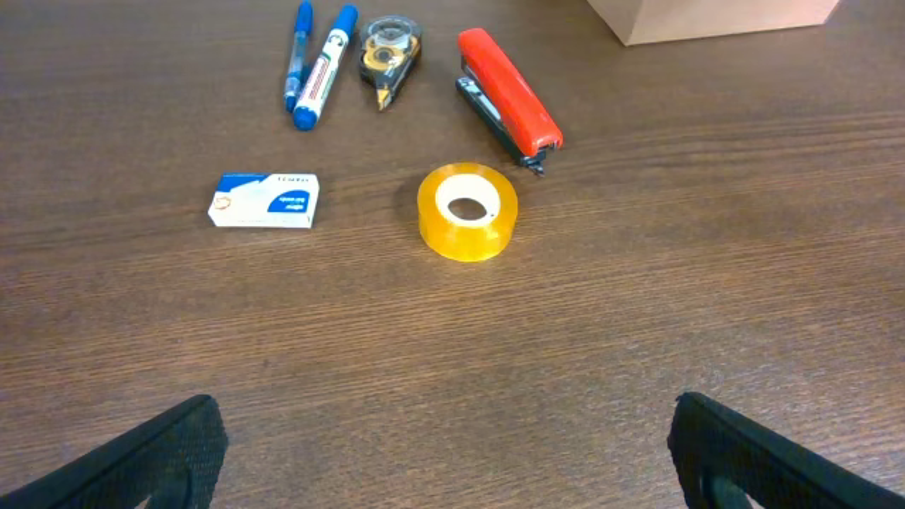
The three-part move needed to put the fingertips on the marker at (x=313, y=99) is 9.0 cm to the left, 3.3 cm up and 23.6 cm forward.
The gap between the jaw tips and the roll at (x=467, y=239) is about 14.6 cm.
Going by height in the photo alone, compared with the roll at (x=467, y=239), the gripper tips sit lower.
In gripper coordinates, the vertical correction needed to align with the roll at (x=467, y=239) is 2.4 cm down.
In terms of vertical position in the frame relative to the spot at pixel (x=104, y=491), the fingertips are further up.
